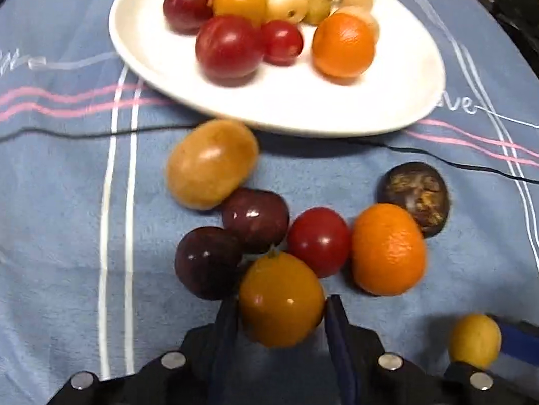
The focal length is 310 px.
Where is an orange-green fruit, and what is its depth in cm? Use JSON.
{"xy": [281, 298], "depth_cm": 11.1}
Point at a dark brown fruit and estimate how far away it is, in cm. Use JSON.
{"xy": [256, 216], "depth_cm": 13.4}
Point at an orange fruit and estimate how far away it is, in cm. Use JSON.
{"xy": [387, 250], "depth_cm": 12.5}
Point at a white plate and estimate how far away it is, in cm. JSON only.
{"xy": [402, 86], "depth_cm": 20.3}
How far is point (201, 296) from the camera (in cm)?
12.5
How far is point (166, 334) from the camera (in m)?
0.128
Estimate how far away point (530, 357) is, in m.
0.102
